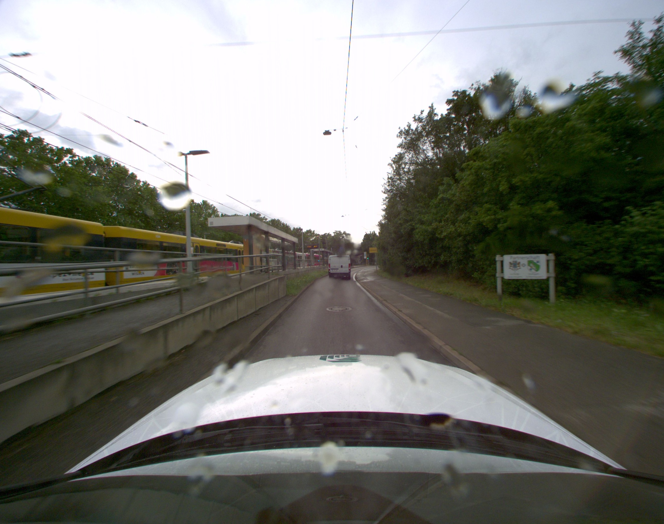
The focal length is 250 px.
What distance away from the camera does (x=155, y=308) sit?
457 cm

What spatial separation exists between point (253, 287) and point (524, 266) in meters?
7.50

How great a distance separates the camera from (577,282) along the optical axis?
7193 millimetres

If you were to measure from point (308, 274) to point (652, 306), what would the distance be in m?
19.7

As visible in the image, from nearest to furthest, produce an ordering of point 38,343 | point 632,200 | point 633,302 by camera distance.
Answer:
1. point 38,343
2. point 633,302
3. point 632,200

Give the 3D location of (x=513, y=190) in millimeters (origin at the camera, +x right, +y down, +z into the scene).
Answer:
(6047, -2357, 8478)

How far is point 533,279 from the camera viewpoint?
293 inches

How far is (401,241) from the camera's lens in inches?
682

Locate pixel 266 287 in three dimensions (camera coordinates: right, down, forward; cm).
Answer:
(-231, 87, 819)

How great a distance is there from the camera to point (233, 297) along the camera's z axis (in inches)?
229

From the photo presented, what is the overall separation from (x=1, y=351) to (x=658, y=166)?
12.7 m

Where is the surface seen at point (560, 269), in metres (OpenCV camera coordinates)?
(7.31, 0.28, 8.12)

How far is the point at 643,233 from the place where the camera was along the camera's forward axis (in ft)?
18.1

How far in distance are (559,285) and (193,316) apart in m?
9.67

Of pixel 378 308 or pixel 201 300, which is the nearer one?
pixel 201 300

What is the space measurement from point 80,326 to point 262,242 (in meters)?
10.4

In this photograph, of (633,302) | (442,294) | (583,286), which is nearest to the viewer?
(633,302)

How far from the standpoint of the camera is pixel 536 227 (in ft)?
23.5

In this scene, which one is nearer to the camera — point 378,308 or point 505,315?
point 505,315

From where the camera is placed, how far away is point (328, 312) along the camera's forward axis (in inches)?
299

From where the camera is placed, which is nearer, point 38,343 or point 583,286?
point 38,343

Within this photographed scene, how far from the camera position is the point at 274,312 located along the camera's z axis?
7.11 metres

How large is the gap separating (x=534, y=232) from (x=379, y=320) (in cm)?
542
